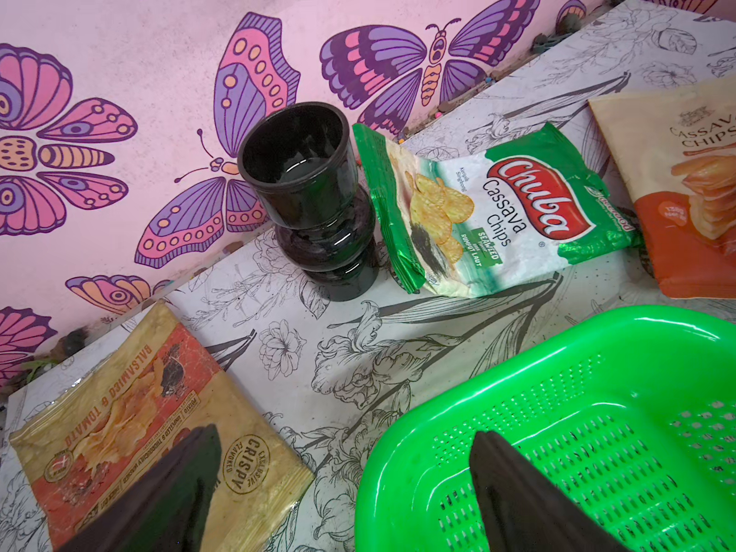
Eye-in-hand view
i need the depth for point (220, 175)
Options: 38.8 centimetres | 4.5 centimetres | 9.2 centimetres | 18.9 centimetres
38.8 centimetres

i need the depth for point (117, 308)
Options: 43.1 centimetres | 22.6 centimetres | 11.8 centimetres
43.1 centimetres

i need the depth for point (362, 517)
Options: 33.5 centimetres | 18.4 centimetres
18.4 centimetres

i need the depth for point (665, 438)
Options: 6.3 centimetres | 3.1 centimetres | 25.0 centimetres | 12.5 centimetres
25.0 centimetres

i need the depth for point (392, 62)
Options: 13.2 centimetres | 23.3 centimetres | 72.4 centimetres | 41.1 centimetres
41.1 centimetres

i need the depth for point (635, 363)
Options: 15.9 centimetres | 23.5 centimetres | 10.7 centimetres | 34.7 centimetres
23.5 centimetres

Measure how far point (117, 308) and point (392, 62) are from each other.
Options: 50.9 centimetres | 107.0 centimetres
50.9 centimetres

